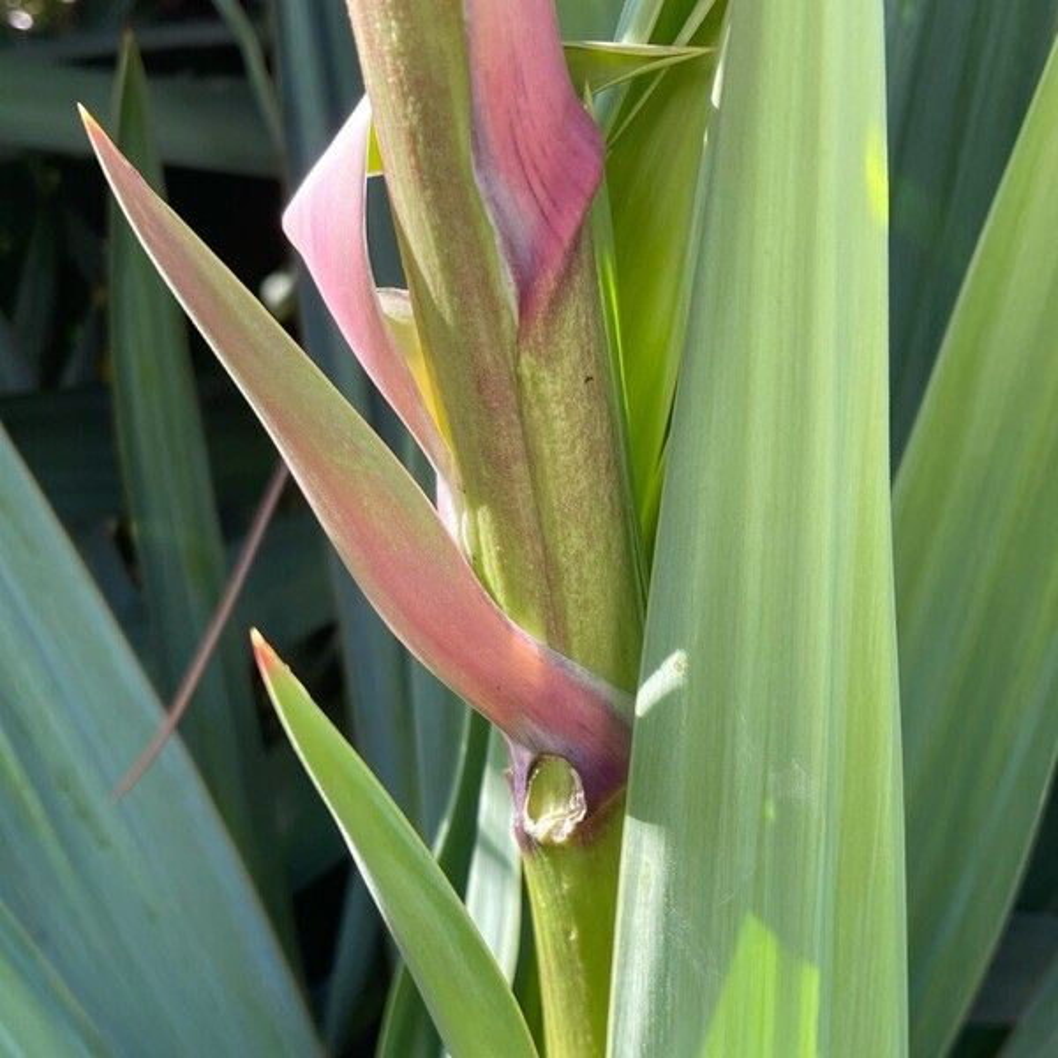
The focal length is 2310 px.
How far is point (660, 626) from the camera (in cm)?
39.4
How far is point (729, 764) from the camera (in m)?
0.396
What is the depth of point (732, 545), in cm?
38.8
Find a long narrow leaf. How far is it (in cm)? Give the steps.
Position in the image: (180, 505)
Edges: (124, 46), (279, 914)
Span in pixels = √((279 - 124)² + (914 - 46)²) = 882 px
Physical span ≈ 26.2 cm
Depth = focal length · physical span / span in pixels = 2310 · 26.2 / 882 = 68.6 cm
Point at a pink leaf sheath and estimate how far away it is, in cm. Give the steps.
Position in the image: (381, 512)
Edges: (85, 115), (609, 792)
Span in pixels = √((609 - 85)² + (792 - 115)²) = 856 px
Physical span ≈ 14.6 cm
Depth = focal length · physical span / span in pixels = 2310 · 14.6 / 856 = 39.4 cm
